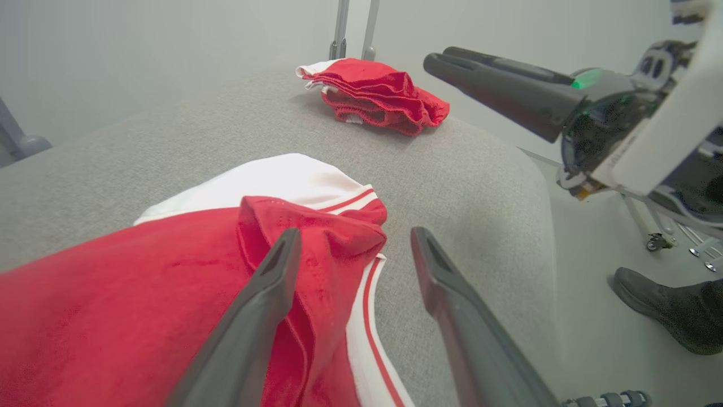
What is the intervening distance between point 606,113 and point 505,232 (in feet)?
0.546

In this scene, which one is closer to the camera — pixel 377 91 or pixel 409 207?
pixel 409 207

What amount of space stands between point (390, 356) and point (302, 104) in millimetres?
319

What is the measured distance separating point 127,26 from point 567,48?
3.574 feet

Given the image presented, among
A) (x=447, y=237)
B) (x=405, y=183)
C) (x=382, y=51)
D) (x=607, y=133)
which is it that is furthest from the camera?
(x=382, y=51)

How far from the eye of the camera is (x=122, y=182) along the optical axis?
219mm

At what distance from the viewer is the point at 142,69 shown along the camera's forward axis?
53.3 cm

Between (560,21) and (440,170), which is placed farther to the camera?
(560,21)

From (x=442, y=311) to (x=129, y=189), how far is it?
254 millimetres

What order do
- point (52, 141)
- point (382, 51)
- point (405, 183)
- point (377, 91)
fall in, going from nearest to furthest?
point (405, 183)
point (377, 91)
point (52, 141)
point (382, 51)

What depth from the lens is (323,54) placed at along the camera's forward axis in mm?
1025

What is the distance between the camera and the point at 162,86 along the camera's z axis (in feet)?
1.915

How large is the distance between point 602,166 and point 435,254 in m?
0.108

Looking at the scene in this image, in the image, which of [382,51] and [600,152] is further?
[382,51]

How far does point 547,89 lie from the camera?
133 millimetres

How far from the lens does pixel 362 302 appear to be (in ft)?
0.559

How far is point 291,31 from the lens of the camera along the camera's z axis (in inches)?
33.05

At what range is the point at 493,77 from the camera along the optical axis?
15.0 centimetres

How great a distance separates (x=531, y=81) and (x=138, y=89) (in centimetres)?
70.1

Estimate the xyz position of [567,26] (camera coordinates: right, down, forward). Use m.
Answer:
(0.586, -0.543, 0.760)

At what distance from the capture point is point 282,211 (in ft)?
0.445

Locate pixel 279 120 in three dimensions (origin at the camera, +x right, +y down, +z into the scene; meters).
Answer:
(-0.097, -0.113, 0.324)

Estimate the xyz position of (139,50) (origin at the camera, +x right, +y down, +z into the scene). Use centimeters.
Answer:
(-42.8, -32.0, 51.2)
